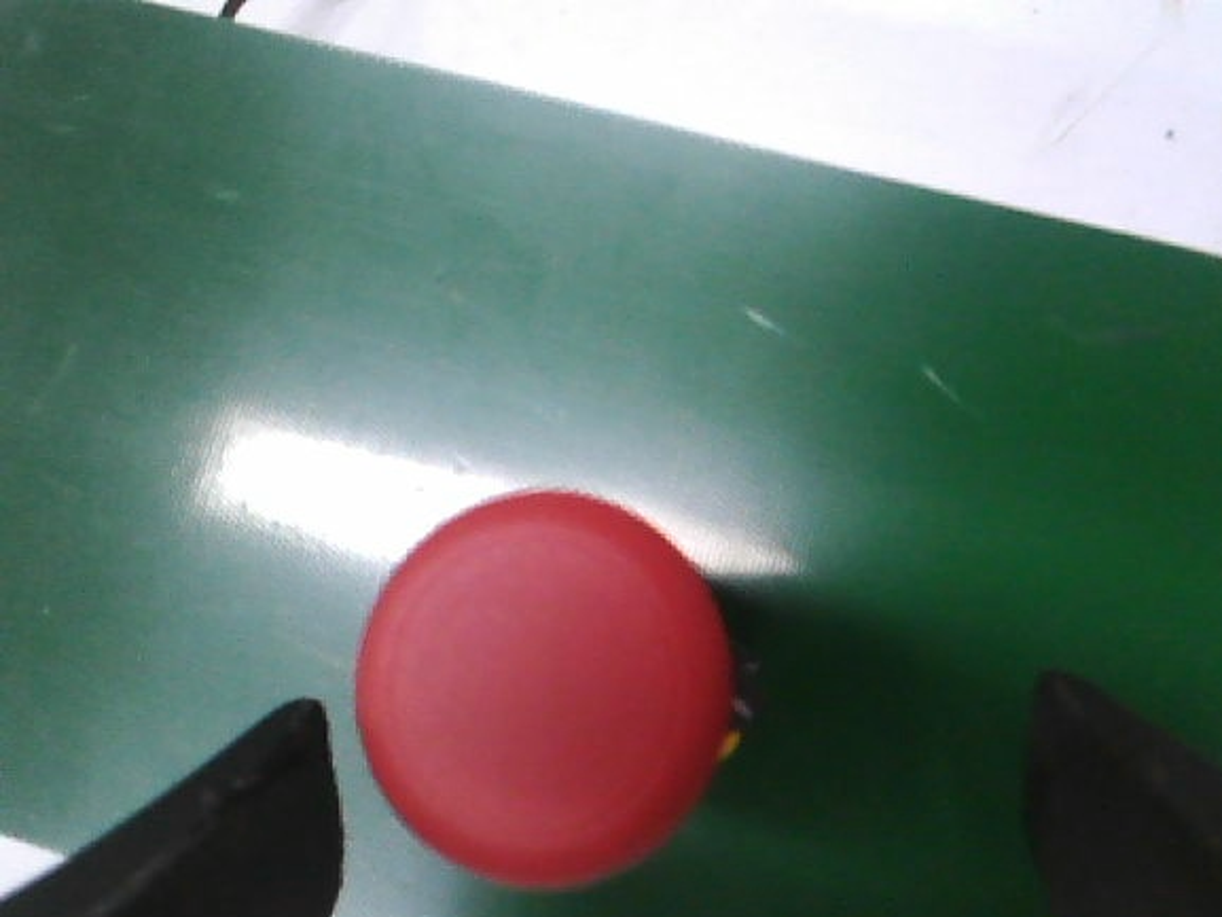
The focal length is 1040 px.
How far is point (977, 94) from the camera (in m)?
0.261
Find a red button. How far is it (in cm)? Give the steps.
Position in the image: (543, 661)
Opposite edges: (457, 862), (630, 515)
Size in pixels = √((630 − 457)² + (862 − 515)²) = 388 px
Physical size ≈ 3.4 cm
Distance from the camera = focal length × physical size ÷ size in pixels = 1040 × 3.4 ÷ 388 = 9.1 cm
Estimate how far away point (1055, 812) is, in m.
0.110
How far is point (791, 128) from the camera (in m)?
0.262
